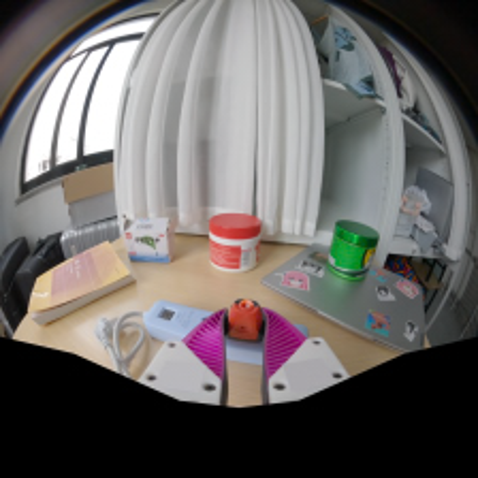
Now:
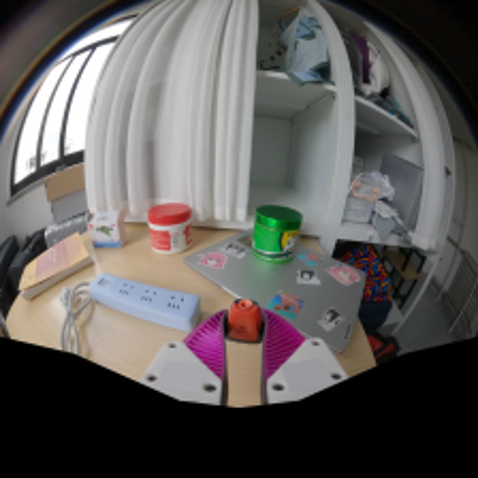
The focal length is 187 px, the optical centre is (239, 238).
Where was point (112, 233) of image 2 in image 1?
[157, 245]
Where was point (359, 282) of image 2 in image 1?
[419, 295]
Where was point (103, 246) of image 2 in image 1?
[144, 260]
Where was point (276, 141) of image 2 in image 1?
hidden
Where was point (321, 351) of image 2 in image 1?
on the gripper
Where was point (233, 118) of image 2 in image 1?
[306, 124]
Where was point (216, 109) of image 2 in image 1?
[286, 112]
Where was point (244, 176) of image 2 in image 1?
[315, 187]
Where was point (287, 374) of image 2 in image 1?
on the gripper
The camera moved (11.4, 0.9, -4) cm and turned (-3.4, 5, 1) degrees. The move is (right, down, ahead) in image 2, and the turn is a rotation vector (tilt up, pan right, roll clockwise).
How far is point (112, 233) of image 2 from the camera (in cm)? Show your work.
Same point in image 1: (157, 245)
Lens distortion: too large to triangulate
Depth by eye: about 37.0 cm
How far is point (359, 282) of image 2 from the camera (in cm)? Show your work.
Same point in image 1: (419, 295)
Lens distortion: too large to triangulate
Depth by eye: about 28.9 cm
